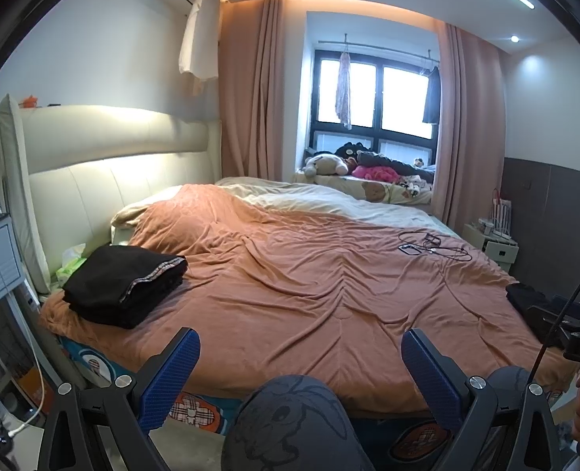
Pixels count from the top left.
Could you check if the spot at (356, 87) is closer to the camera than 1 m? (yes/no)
No.
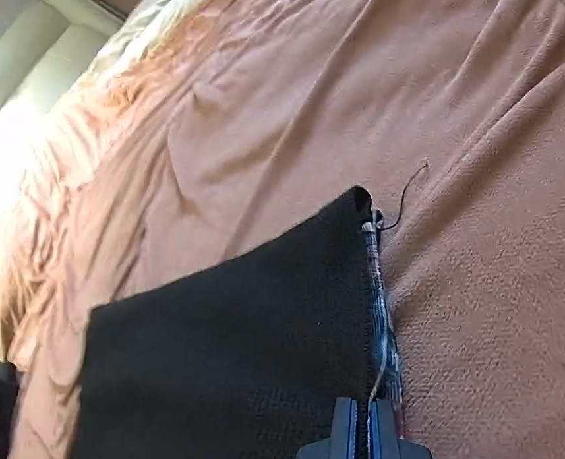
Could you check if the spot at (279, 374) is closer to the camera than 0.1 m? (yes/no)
No.
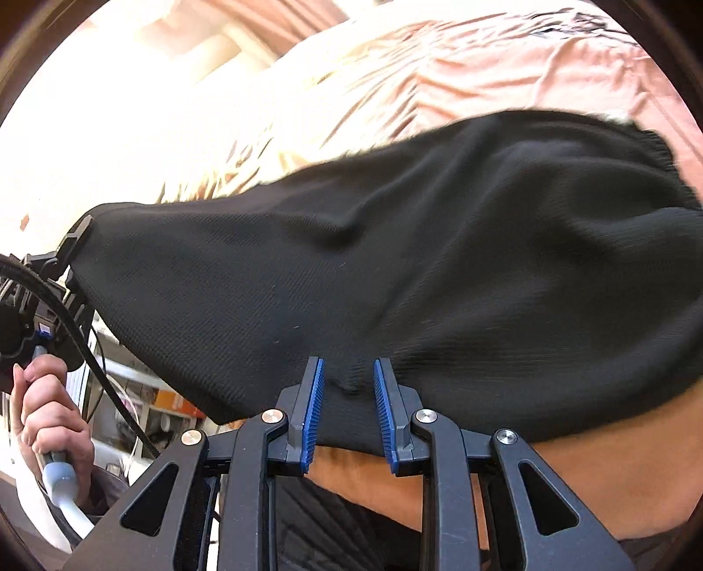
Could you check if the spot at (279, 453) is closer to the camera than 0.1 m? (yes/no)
Yes.
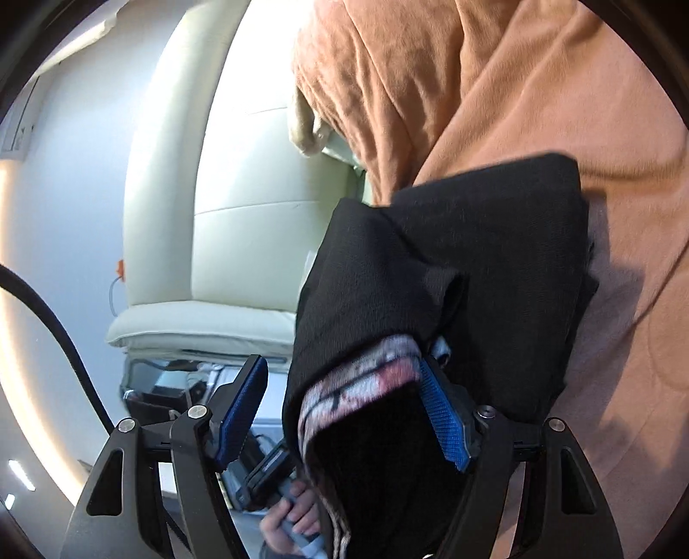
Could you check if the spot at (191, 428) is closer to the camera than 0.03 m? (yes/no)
No.
